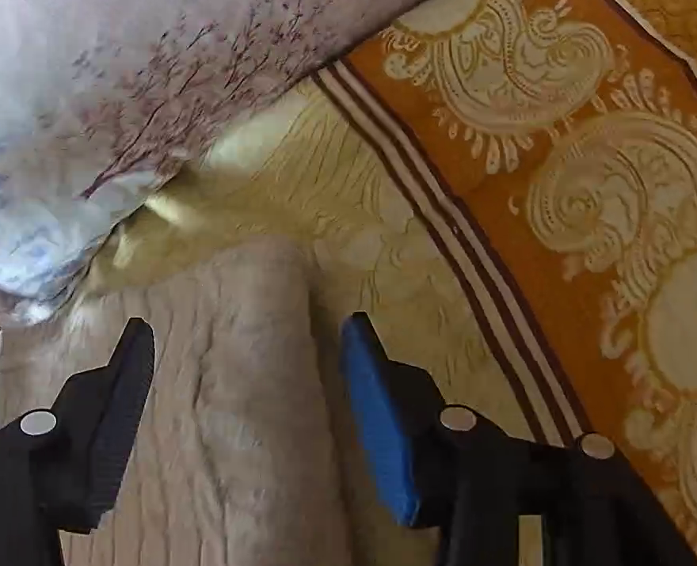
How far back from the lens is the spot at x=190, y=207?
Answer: 22.3 centimeters.
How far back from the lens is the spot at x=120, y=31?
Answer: 12.5 centimeters.
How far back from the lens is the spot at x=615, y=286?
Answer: 13.2 centimeters.
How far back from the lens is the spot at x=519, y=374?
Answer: 14.2 centimeters.
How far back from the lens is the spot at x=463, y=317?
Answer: 15.3 centimeters.
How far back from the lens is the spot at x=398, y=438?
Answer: 8.4 centimeters.
